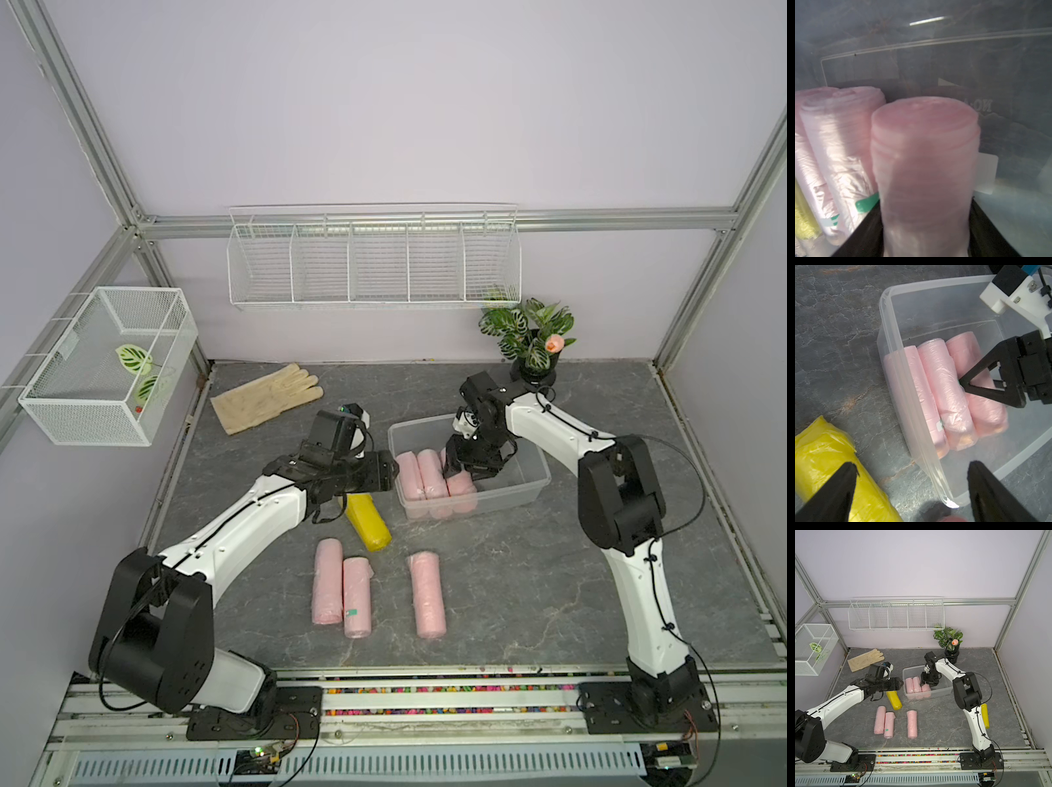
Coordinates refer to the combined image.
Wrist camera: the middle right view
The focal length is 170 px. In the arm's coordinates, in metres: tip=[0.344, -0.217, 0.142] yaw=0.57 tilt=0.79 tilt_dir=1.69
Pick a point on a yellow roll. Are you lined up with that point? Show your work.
Yellow roll: at (824, 461)
Spot straight below the gripper: (868, 442)
Offset right in the image: about -0.046 m
Offset up in the image: about -0.007 m
Image right, in the arm's axes = (cos(yaw), sin(yaw)) = (cos(0.57), sin(0.57)) = (0.842, 0.540)
Image up, in the arm's axes = (-sin(yaw), cos(yaw)) = (-0.540, 0.842)
Move = offset right * image right + offset up * image up = -0.046 * (0.842, 0.540) + (-0.007) * (-0.540, 0.842) = (-0.035, -0.031) m
Target = tip + move = (0.344, -0.217) + (-0.035, -0.031) = (0.309, -0.248) m
Length of the move = sqrt((-0.035)^2 + (-0.031)^2) = 0.047 m
Lined up (within 0.02 m)? 0.047 >= 0.02, so no
